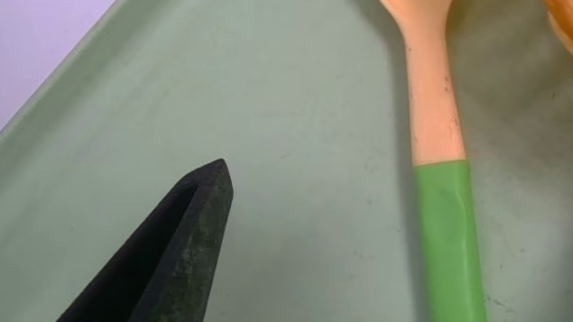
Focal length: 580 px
Tell me which of the point at (261, 82) and the spoon sits nearer to the lens. (Use "skip" if it's out of view.) the spoon
Give the pixel coordinates of the green tray. (Use "skip" if it's out of view.) (96, 190)
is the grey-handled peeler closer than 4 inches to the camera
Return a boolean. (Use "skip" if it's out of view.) skip
How much distance separates the camera from the point at (136, 286)? [inches] around 3.7 inches
How far is the point at (243, 287) to the point at (174, 289)? [inches] around 3.1 inches
